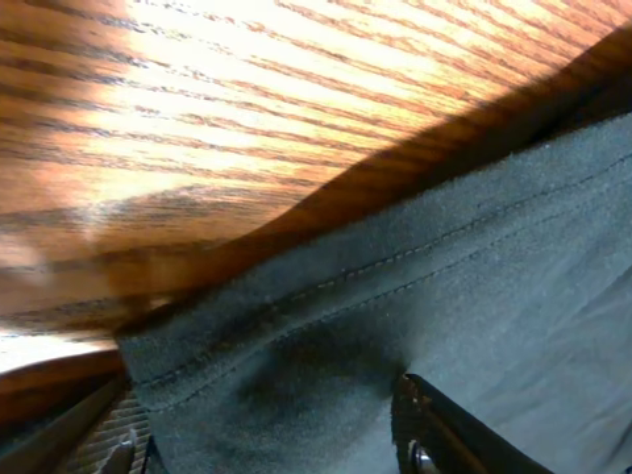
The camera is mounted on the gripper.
1. Which is at a greater distance from the camera, point (188, 67) or the shirt at pixel (486, 263)?
the shirt at pixel (486, 263)
2. depth from camera for point (263, 46)
Give it in cm. A rough figure will do. Spell it out.
eight centimetres
3. Which is nearer to us in this shot, point (358, 403) or point (603, 443)?
point (358, 403)
